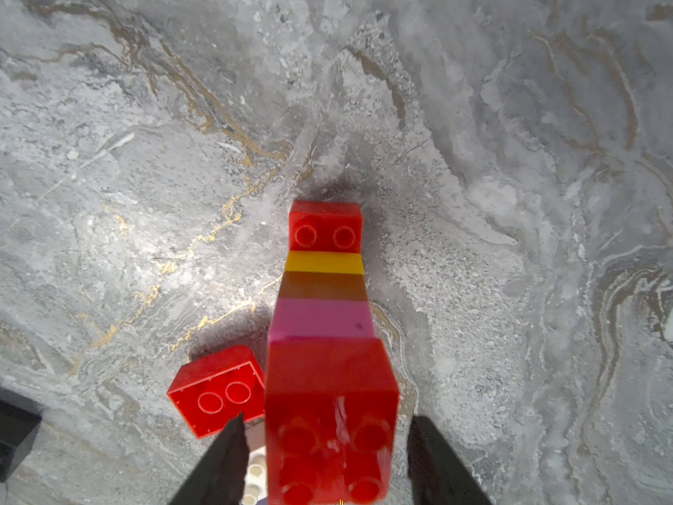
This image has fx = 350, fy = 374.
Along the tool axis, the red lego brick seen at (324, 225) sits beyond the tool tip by 7cm.
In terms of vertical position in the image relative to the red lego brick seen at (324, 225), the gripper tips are further down.
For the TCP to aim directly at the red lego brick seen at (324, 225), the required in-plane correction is 0cm left and 3cm up.
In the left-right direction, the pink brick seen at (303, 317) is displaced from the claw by 1cm left.
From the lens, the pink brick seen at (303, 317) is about 11cm away.
